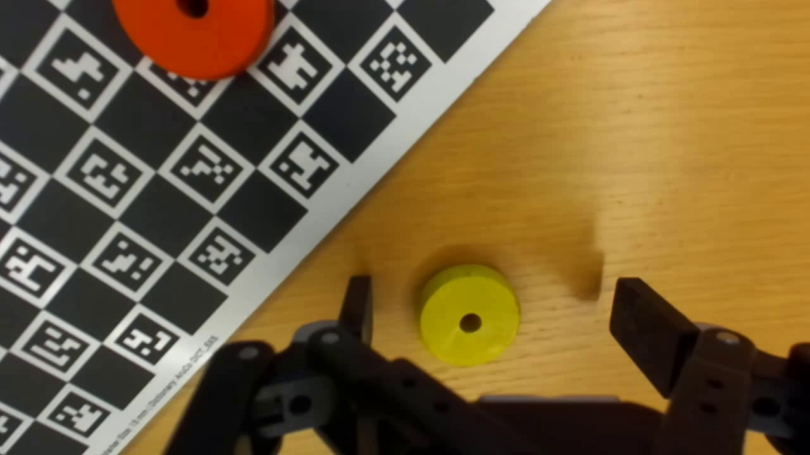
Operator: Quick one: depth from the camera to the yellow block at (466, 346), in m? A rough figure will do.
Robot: around 0.16 m
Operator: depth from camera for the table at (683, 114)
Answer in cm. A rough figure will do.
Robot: around 15 cm
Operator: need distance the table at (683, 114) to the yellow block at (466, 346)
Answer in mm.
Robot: around 106 mm
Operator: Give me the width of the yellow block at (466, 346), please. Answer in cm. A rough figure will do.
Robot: around 3 cm
